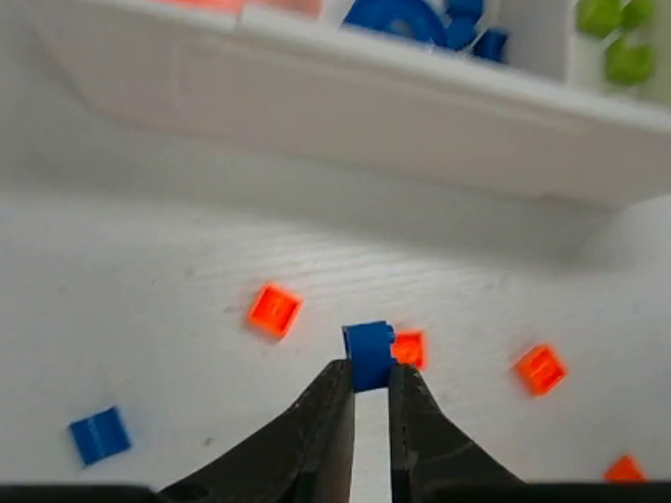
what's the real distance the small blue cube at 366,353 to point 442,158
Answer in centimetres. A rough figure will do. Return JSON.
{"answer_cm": 12}

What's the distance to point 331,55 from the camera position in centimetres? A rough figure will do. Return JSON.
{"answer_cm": 17}

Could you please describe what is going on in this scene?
A dark two-fingered gripper is holding a small piece above a pale surface where a few other small, brightly coloured pieces are scattered. At the top of the view is a white container with compartments that hold more colourful items.

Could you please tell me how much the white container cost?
I'm afraid the photo can't tell me its price.

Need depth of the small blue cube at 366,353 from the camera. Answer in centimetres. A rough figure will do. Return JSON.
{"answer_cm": 15}

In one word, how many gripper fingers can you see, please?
Two

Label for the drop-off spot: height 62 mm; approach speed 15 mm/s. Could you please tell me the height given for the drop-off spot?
It is 62 mm.

